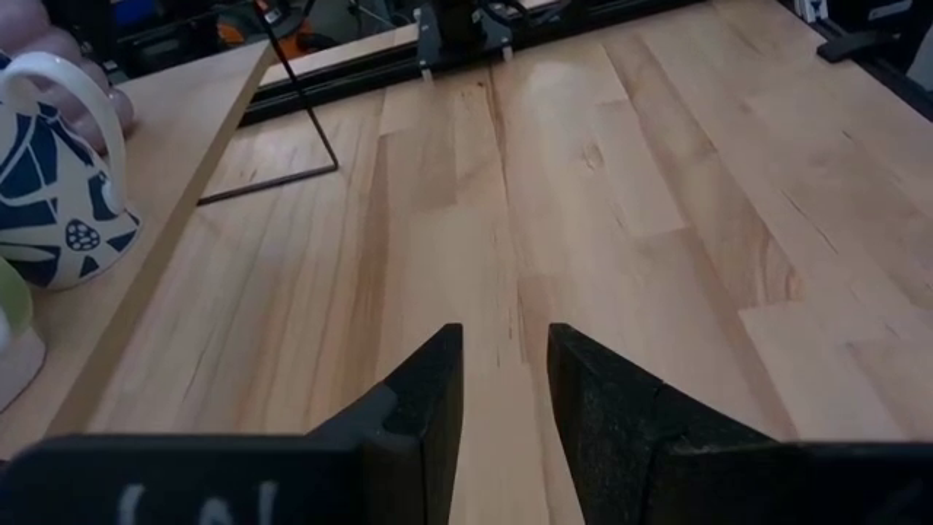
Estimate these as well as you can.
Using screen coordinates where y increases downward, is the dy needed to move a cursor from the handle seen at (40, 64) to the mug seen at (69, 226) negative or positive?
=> positive
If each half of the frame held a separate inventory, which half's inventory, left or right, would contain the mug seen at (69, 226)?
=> left
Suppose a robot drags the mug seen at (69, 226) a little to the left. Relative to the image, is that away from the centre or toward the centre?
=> away from the centre
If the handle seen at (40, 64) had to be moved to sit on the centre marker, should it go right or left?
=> right
